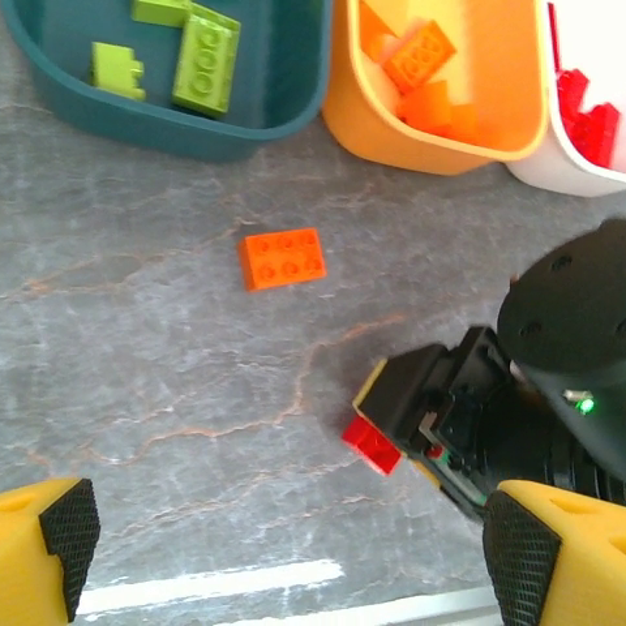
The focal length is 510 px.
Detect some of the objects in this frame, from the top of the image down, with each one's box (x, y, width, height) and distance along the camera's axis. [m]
- teal plastic bin: [0, 0, 331, 162], 0.329 m
- orange plastic bin: [323, 0, 226, 175], 0.395 m
- orange toy brick: [359, 0, 35, 63], 0.358 m
- green toy brick: [173, 5, 67, 112], 0.311 m
- orange toy brick: [383, 21, 73, 73], 0.387 m
- green toy brick: [91, 42, 54, 58], 0.267 m
- orange toy brick: [398, 81, 55, 55], 0.358 m
- orange toy brick: [447, 103, 32, 40], 0.373 m
- orange toy brick: [239, 228, 87, 63], 0.314 m

